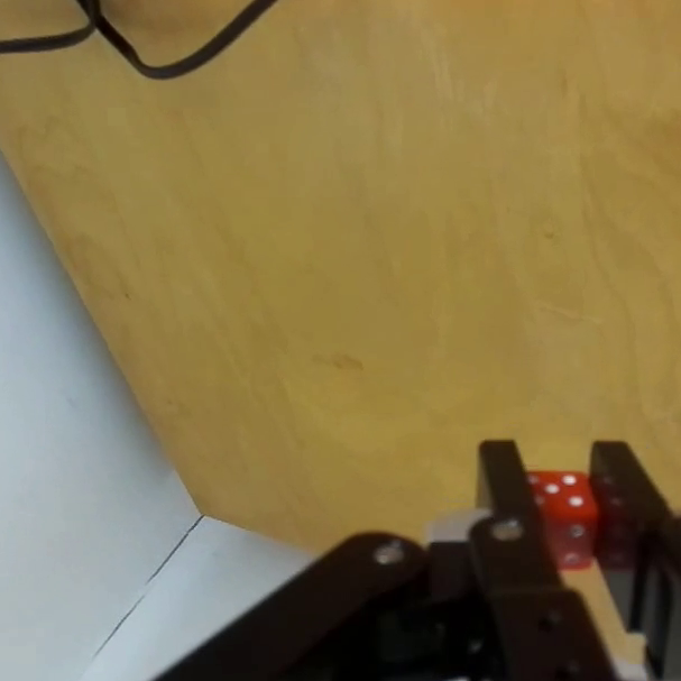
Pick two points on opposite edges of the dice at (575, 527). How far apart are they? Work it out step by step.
True size ~ 1.9 cm
Edges: (557, 472), (588, 566)
Apparent size = sqrt((588 - 557)**2 + (566 - 472)**2) = 99 px
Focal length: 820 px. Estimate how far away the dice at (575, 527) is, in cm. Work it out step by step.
Depth = focal length * true size / apparent size = 820 * 1.9 / 99 = 15.7 cm
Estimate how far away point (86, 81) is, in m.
0.340
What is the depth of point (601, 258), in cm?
28.2
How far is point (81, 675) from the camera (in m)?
0.591
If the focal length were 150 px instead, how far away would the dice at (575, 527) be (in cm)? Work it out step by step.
Depth = focal length * true size / apparent size = 150 * 1.9 / 99 = 2.9 cm
